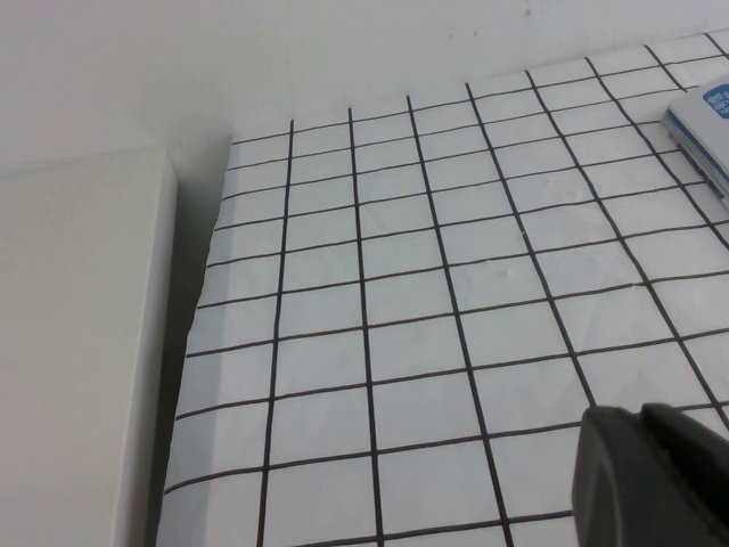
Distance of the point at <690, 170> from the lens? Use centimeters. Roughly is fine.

43

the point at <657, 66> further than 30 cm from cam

Yes.

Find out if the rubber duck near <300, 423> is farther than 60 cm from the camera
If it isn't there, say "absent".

absent

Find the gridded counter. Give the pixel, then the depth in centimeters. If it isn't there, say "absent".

<399, 343>, 37 cm

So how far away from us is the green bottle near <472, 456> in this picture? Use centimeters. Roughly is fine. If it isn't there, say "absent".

absent

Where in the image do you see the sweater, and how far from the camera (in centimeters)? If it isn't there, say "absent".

absent

